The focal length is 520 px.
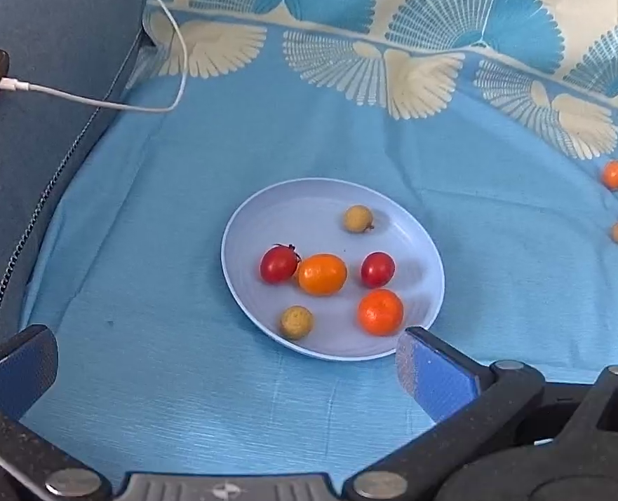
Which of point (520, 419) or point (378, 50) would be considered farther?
point (378, 50)

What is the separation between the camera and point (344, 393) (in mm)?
385

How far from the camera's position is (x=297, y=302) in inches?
16.75

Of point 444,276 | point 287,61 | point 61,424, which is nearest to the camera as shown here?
point 61,424

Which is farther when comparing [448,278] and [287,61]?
[287,61]

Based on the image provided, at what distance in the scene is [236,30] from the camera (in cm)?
66.7

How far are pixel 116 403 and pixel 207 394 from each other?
0.219ft

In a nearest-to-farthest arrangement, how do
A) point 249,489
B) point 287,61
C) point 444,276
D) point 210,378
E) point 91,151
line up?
point 249,489 → point 210,378 → point 444,276 → point 91,151 → point 287,61

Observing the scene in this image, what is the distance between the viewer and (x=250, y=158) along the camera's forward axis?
528 mm

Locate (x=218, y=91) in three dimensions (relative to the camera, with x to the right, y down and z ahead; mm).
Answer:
(-106, -189, 596)

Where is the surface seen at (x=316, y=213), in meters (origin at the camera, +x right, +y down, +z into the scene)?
(0.007, -0.035, 0.488)

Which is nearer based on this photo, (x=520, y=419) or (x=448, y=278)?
(x=520, y=419)

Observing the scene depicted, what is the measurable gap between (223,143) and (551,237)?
0.374 meters

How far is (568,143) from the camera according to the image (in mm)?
651

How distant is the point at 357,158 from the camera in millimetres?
555

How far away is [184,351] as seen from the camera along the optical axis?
0.381m

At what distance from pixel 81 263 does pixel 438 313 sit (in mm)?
309

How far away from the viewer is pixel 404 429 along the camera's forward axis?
37.2cm

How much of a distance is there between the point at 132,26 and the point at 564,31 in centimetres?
60.0

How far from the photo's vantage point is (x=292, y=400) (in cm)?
37.3

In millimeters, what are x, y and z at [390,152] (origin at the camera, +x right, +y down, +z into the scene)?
(92, -108, 574)

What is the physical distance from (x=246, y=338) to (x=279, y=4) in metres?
0.490

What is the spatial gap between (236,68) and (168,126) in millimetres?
150
